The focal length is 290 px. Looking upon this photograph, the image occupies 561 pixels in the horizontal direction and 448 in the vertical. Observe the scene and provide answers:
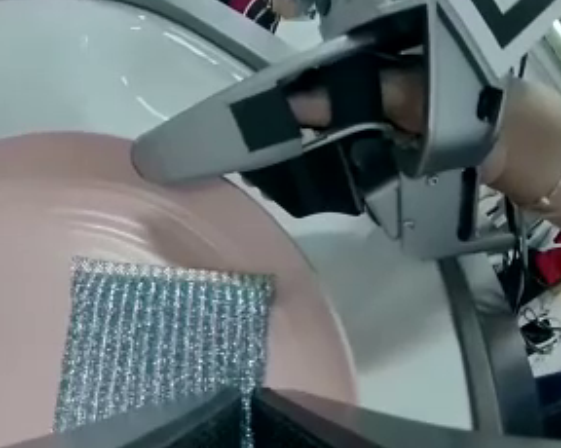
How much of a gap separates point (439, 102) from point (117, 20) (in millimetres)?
224

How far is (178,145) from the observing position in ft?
0.364

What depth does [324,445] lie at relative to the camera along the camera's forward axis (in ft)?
0.208

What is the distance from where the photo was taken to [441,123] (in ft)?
0.285

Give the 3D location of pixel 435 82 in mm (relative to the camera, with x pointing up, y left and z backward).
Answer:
(43, -48, -83)

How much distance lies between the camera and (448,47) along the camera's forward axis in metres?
0.079

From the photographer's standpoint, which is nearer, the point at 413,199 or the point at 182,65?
the point at 413,199

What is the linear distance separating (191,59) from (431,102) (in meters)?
0.190

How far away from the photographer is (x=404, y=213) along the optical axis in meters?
0.134

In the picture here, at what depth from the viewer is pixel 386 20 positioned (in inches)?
3.34

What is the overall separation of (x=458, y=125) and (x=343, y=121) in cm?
4.1

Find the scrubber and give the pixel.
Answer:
[164, 339]

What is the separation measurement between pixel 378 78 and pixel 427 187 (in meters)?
0.053

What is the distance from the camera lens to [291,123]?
10.6 centimetres

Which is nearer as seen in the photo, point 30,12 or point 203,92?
point 30,12

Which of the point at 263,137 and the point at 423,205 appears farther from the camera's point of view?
the point at 423,205

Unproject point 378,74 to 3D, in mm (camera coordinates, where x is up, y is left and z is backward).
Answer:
(56, -37, -105)

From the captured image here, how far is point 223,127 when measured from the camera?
0.107 m
